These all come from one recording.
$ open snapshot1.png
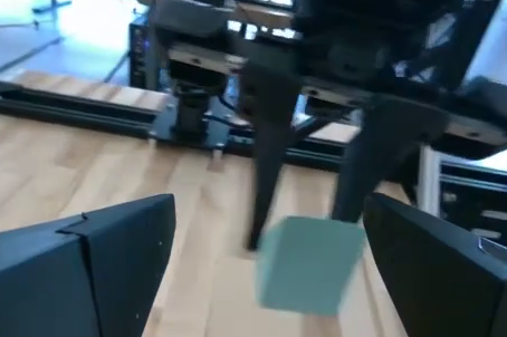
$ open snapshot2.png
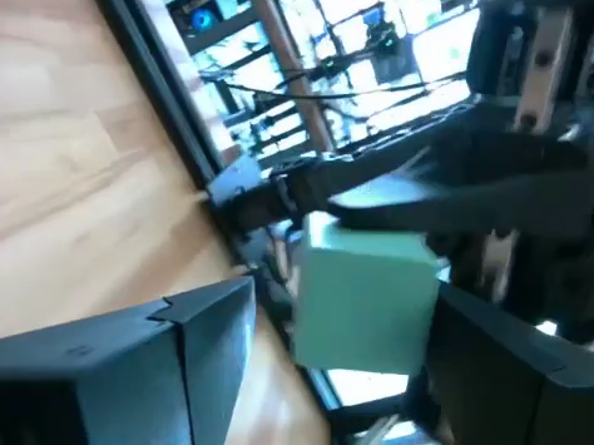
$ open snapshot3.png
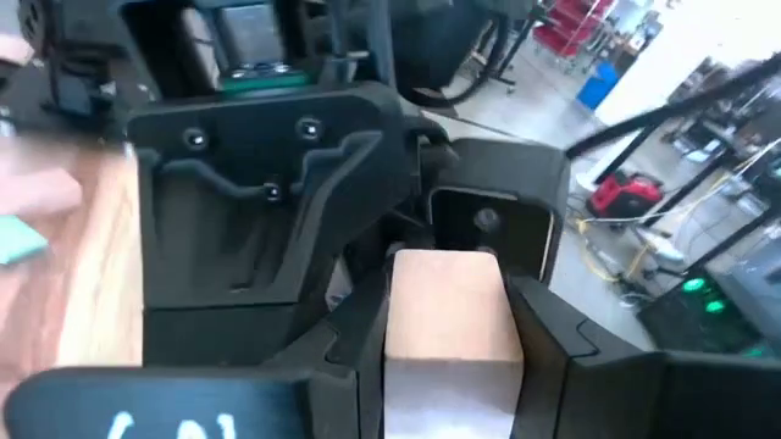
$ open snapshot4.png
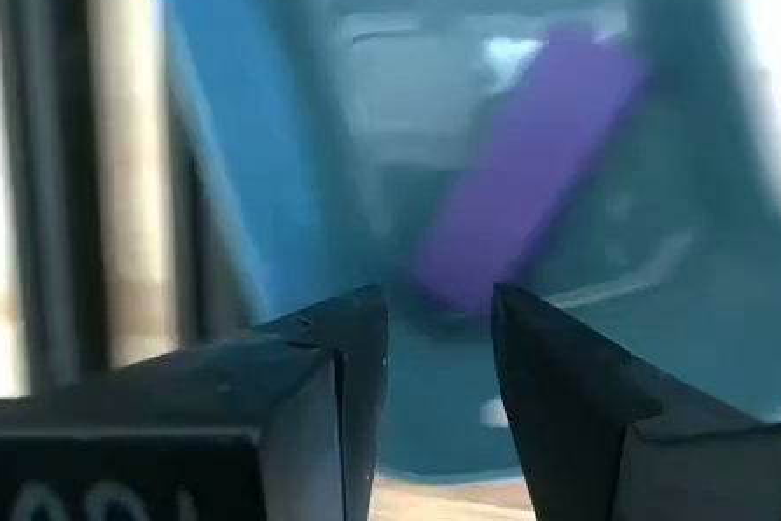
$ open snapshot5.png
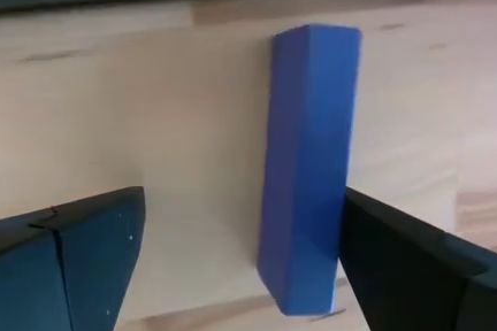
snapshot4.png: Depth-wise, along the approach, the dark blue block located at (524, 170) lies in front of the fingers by 4.1 cm.
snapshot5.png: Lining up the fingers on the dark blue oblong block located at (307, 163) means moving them 1.6 cm right and 1.7 cm up.
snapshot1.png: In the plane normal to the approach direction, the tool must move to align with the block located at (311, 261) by 1.6 cm right and 2.7 cm down.
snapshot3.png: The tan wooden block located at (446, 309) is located 1.7 cm from the end effector's fingertips.
